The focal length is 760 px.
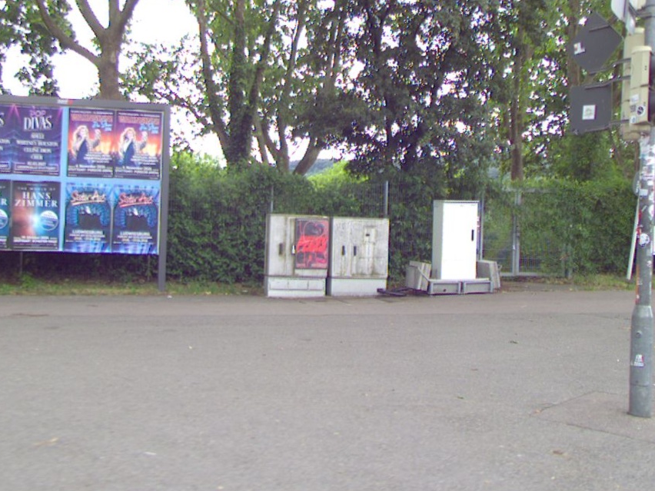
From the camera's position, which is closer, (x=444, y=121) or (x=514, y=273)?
(x=444, y=121)

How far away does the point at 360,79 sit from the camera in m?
15.8

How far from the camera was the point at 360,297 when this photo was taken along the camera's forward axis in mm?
13978

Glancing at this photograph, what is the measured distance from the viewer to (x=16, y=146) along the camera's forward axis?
13.4m

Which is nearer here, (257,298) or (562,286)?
(257,298)

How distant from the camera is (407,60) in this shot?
16.2 meters

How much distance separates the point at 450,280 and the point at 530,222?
14.6ft

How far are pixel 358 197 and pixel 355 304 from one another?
4.47 m

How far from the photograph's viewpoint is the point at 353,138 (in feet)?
56.1

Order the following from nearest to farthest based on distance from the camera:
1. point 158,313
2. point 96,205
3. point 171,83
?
point 158,313 < point 96,205 < point 171,83

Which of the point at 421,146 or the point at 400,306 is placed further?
the point at 421,146

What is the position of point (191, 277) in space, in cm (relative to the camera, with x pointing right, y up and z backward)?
(-277, -62, -1534)

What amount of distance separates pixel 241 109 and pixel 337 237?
11.2 metres

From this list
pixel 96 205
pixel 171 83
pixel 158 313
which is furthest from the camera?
pixel 171 83

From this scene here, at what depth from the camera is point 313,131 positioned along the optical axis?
54.8 ft

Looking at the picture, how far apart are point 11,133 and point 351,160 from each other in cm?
770

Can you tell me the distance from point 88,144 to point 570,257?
11369 millimetres

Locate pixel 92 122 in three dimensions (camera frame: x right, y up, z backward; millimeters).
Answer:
(-4305, 2169, -13672)

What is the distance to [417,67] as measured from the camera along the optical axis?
15915 mm

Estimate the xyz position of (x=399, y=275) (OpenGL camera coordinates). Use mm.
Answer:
(1521, -611, -16450)

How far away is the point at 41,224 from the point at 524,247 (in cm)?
1098

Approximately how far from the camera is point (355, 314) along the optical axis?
11530mm

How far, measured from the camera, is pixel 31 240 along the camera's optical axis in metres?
13.5
